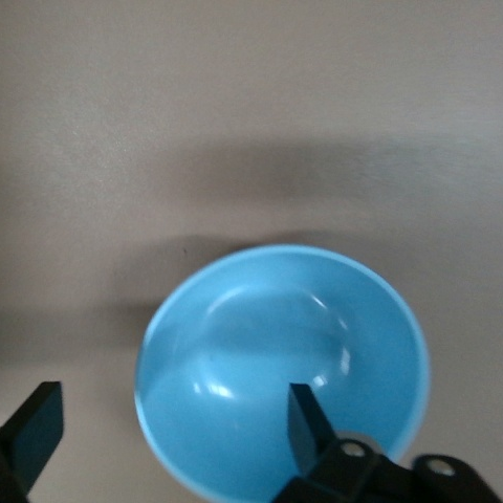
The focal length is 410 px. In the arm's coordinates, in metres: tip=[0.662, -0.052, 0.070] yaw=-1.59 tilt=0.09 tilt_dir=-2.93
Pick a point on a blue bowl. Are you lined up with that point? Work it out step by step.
Blue bowl: at (267, 319)
Spot straight below the gripper: (178, 364)
Offset right in the image: about 0.047 m
Offset up in the image: about 0.019 m
Image right, in the arm's axes = (cos(yaw), sin(yaw)) = (cos(-1.59), sin(-1.59)) = (-0.019, -1.000)
Image up, in the arm's axes = (-sin(yaw), cos(yaw)) = (1.000, -0.019)
Move = offset right * image right + offset up * image up = 0.047 * (-0.019, -1.000) + 0.019 * (1.000, -0.019) = (0.018, -0.047) m
New position = tip + move = (0.662, -0.052) + (0.018, -0.047) = (0.680, -0.099) m
Length of the move = sqrt(0.018^2 + (-0.047)^2) = 0.050 m
Lined up (within 0.02 m)? 0.050 >= 0.02, so no
